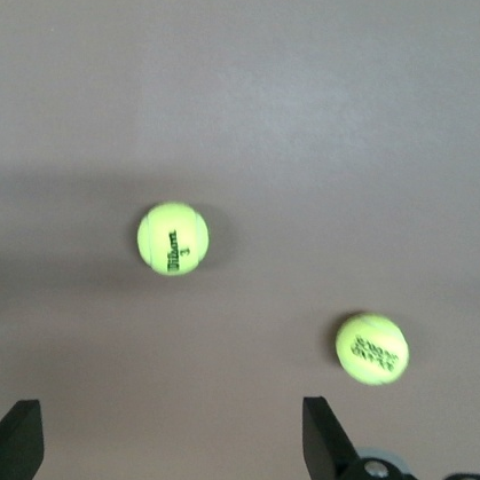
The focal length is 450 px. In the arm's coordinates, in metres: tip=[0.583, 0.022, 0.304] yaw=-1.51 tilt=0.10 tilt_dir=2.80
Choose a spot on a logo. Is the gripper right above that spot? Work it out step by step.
Logo: pixel (174, 238)
Where the gripper would land: (198, 254)
Offset right in the picture ≈ -0.021 m
Offset up in the picture ≈ 0.016 m
Picture right, in the arm's axes = (cos(yaw), sin(yaw)) = (cos(-1.51), sin(-1.51)) = (0.061, -0.998)
Picture up, in the arm's axes = (-sin(yaw), cos(yaw)) = (0.998, 0.061)
Move = offset right * picture right + offset up * picture up = -0.021 * (0.061, -0.998) + 0.016 * (0.998, 0.061) = (0.015, 0.022) m
Target = tip + move = (0.583, 0.022) + (0.015, 0.022) = (0.598, 0.044) m
Distance to move = sqrt(0.015^2 + 0.022^2) = 0.027 m
Lined up (within 0.02 m)? 0.027 >= 0.02, so no
